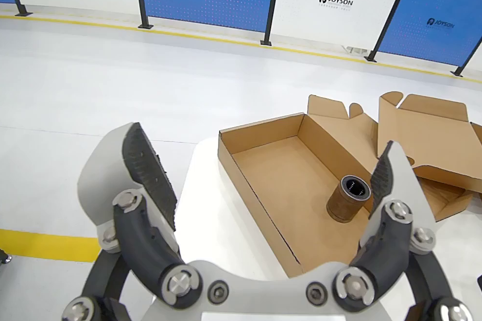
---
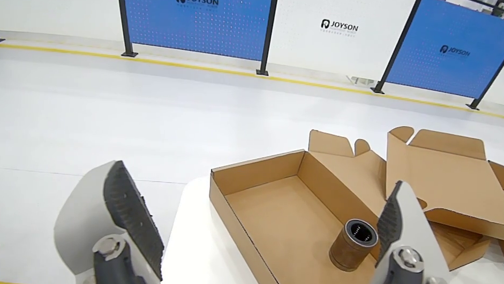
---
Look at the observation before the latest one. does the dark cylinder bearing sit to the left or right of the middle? right
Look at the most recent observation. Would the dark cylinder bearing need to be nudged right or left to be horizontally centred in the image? left
